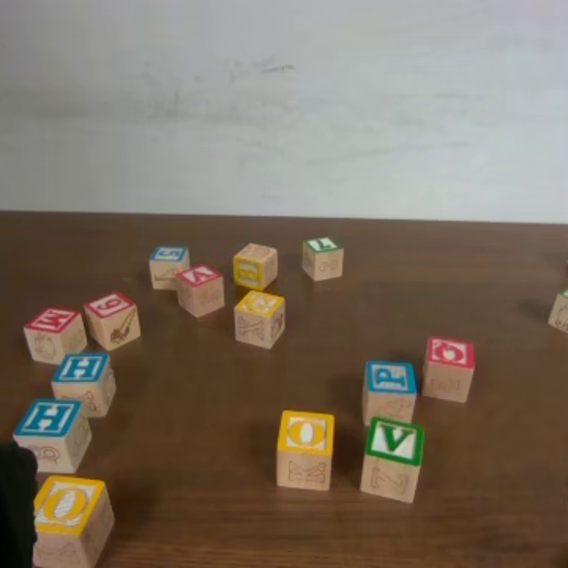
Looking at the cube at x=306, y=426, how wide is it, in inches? roughly 1.1 inches
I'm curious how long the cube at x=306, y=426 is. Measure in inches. roughly 1.6 inches
